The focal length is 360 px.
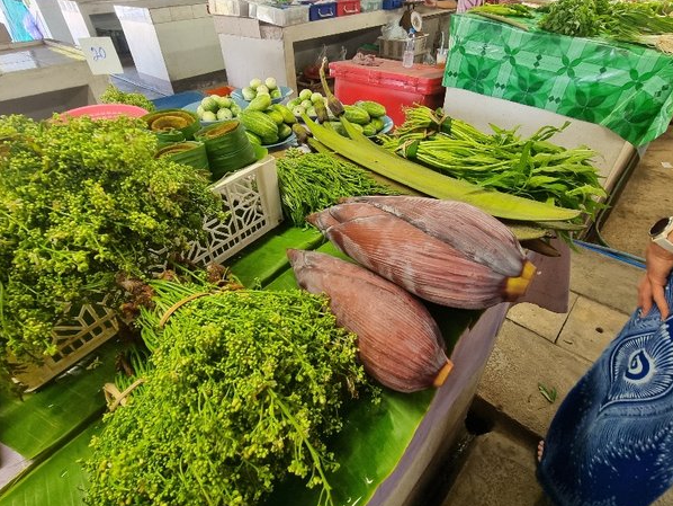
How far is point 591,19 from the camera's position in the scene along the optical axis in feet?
8.73

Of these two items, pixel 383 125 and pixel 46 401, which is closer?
pixel 46 401

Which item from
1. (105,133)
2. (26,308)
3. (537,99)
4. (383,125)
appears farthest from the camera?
(537,99)

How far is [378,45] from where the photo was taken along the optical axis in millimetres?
5028

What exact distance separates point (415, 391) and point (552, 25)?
10.2 ft

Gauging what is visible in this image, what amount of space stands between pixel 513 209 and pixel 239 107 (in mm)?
2206

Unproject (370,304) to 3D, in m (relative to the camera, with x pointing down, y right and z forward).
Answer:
(0.14, 0.09, 0.96)

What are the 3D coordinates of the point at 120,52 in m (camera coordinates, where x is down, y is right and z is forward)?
(-4.37, -4.68, 7.81)

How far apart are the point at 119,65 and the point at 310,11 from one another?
8.95ft

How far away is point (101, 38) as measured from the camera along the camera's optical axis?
2.32m

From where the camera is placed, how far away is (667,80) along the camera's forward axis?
7.75 feet

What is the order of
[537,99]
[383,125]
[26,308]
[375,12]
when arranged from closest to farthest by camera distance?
[26,308] → [383,125] → [537,99] → [375,12]

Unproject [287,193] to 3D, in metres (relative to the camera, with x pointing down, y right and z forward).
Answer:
(-0.27, -0.21, 1.59)

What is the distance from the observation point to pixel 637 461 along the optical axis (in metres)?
1.37

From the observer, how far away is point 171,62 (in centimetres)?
578

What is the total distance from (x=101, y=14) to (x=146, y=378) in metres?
7.45

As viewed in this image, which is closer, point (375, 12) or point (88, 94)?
point (88, 94)

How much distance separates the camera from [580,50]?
2.63 meters

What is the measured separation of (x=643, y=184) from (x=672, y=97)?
9.33ft

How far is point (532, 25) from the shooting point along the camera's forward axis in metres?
2.88

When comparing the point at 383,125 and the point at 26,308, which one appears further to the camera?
the point at 383,125

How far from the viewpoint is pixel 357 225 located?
3.71 feet

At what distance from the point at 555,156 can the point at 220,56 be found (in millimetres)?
6844
